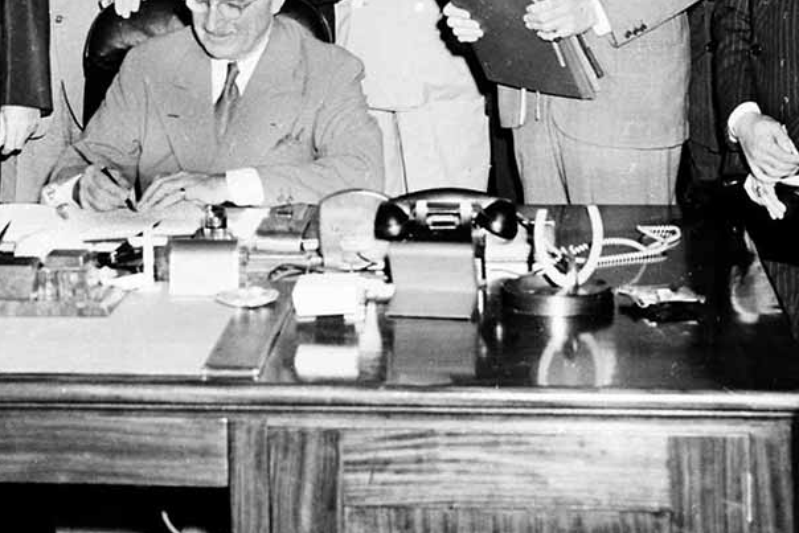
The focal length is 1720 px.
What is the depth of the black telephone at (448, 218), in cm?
287.7
